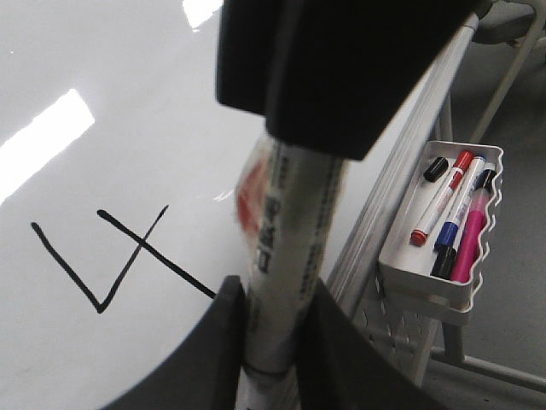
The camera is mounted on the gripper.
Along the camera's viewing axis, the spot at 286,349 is 103 millimeters out.
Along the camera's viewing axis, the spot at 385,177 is 284 millimeters out.
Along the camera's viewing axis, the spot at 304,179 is 78 millimeters out.
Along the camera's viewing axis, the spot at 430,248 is 439 millimeters out.
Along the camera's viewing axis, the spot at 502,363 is 1111 millimeters out.
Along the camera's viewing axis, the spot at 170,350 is 186 millimeters out.
